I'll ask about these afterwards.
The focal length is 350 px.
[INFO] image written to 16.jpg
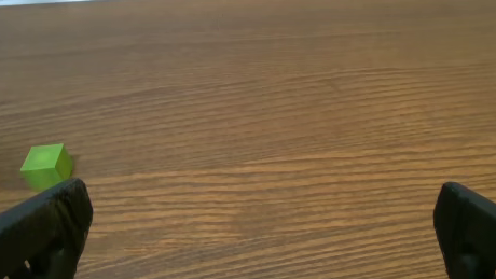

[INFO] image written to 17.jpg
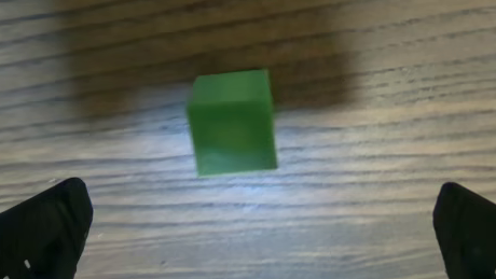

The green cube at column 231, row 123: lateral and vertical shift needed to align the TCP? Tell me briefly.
0.4 inches left and 0.5 inches up, then it's aligned.
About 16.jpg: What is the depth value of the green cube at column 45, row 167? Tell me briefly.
It's roughly 11.2 inches from the lens.
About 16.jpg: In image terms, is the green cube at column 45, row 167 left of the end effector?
Yes.
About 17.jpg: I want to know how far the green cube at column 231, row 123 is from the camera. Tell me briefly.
4.3 inches, roughly.
